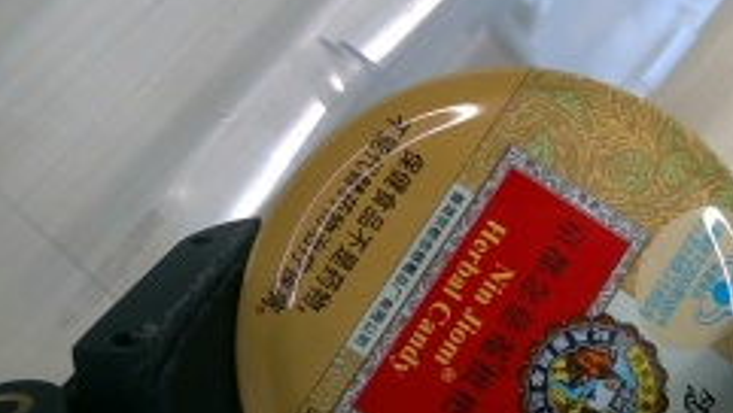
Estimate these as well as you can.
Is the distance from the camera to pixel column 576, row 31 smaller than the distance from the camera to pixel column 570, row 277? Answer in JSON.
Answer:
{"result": false}
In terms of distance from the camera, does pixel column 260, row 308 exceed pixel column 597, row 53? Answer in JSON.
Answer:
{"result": false}
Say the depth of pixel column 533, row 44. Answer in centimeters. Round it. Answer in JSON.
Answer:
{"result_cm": 14}
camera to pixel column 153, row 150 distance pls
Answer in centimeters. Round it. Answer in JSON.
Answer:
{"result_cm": 24}
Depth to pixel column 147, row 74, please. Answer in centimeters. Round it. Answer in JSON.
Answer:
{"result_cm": 24}
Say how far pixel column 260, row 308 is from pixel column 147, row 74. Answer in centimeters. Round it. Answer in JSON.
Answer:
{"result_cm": 19}
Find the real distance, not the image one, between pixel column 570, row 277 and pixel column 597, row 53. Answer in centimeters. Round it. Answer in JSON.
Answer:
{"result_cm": 10}
